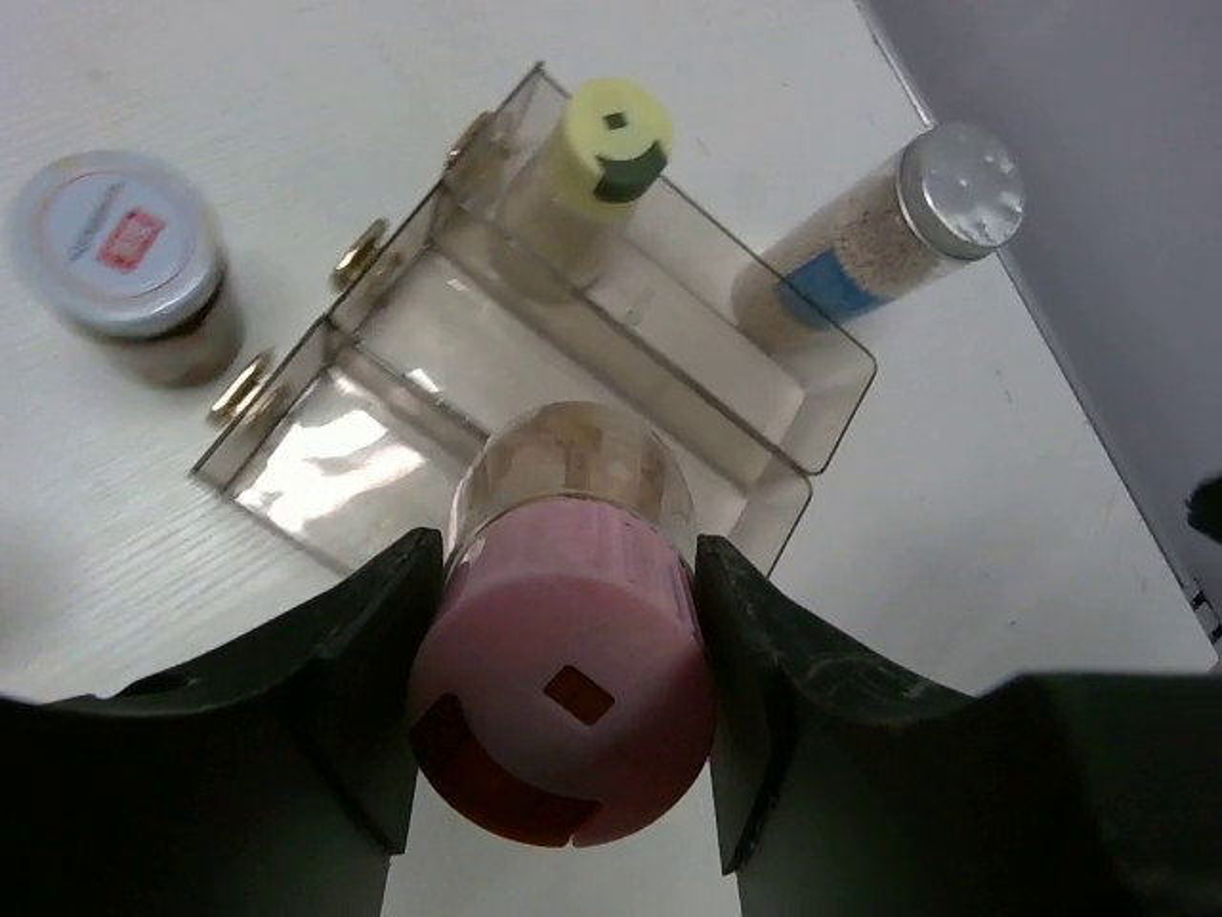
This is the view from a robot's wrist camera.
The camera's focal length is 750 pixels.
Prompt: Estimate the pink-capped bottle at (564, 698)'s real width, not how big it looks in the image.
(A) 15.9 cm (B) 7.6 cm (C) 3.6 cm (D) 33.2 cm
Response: (C) 3.6 cm

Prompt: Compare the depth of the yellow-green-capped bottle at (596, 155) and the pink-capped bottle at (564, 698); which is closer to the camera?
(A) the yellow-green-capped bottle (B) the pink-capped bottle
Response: (B) the pink-capped bottle

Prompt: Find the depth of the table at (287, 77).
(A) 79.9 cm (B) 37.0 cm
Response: (B) 37.0 cm

